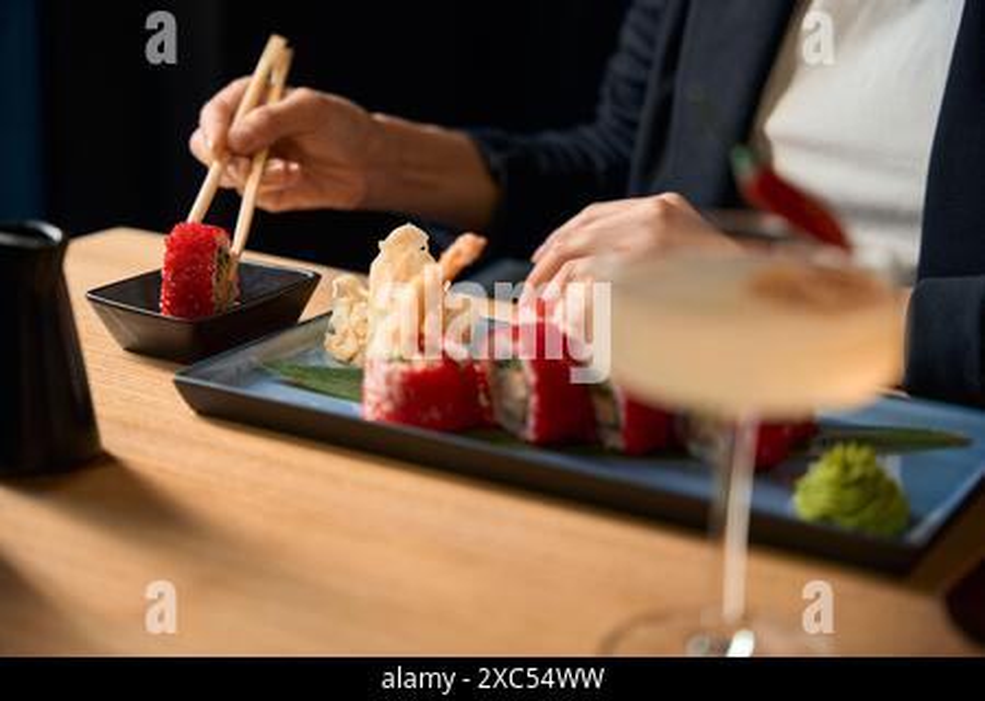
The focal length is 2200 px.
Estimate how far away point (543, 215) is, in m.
1.367
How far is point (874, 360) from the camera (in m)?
0.702
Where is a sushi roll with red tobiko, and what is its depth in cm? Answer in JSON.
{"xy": [425, 393], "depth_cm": 86.9}
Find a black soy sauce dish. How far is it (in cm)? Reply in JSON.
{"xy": [209, 331], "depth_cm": 96.8}
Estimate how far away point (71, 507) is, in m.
0.828
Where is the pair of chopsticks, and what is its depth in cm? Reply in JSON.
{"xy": [252, 97], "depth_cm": 113.6}
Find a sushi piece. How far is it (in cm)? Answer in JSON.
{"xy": [414, 362], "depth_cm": 87.8}
